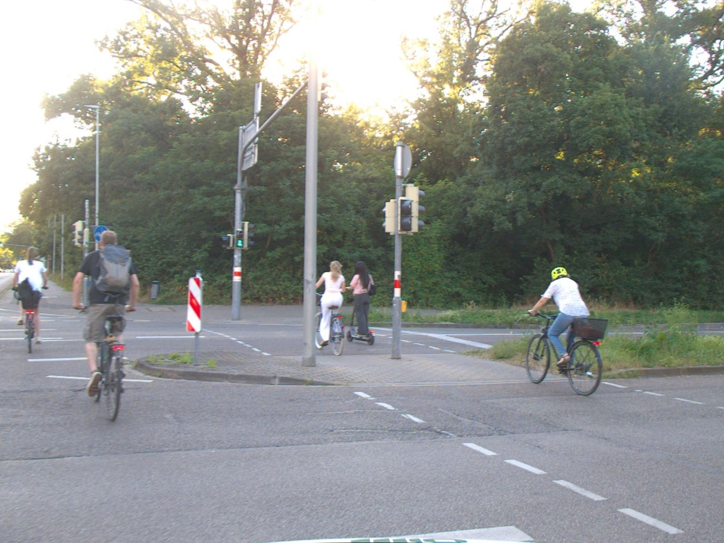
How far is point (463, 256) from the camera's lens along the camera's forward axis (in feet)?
113

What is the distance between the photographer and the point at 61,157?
122 ft

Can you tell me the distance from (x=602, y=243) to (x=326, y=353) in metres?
21.7

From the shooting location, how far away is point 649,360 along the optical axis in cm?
1243

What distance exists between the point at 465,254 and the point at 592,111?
936cm

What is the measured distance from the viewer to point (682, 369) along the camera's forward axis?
12.4m

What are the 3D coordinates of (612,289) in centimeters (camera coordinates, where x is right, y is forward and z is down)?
(1138, 3307, 78)

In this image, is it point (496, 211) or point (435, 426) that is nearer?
point (435, 426)

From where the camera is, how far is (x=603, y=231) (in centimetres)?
3188

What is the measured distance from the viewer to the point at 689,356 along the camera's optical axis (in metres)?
13.1

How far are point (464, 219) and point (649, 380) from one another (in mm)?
22008

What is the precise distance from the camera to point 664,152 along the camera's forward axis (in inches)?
1259

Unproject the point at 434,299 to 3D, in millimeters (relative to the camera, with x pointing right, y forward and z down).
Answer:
(3092, 31326, 1146)

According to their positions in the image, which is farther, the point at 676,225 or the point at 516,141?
the point at 676,225

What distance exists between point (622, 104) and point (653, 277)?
30.0 ft

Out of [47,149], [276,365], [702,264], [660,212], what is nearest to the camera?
[276,365]

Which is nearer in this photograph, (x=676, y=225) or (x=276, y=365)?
(x=276, y=365)

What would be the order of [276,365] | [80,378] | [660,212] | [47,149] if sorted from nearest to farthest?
[80,378]
[276,365]
[660,212]
[47,149]

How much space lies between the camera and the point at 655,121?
30.6 m

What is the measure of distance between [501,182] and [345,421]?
24136mm

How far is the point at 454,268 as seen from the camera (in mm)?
35251

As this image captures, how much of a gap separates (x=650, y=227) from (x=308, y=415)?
1053 inches

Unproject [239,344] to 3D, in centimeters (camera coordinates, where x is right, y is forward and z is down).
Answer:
(-256, 1527, 145)
